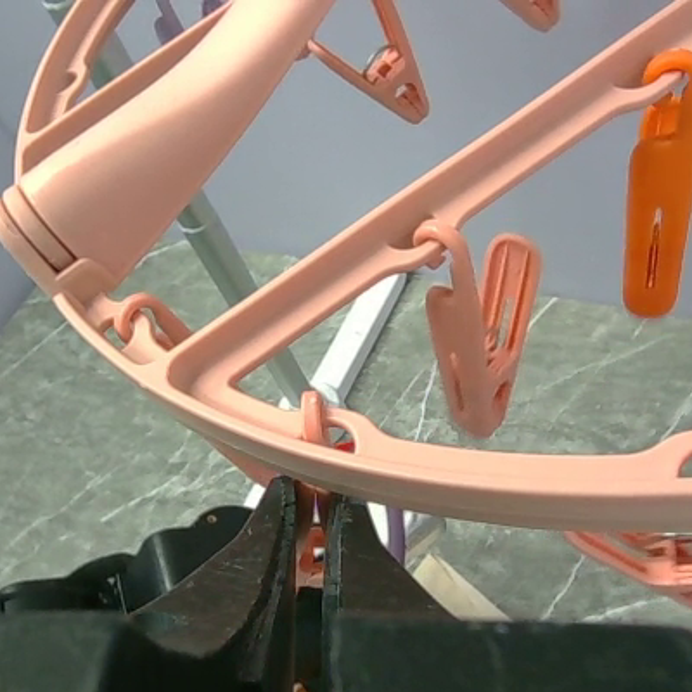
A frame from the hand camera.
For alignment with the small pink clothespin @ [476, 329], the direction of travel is right.
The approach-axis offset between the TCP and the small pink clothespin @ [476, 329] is 1.2 in.
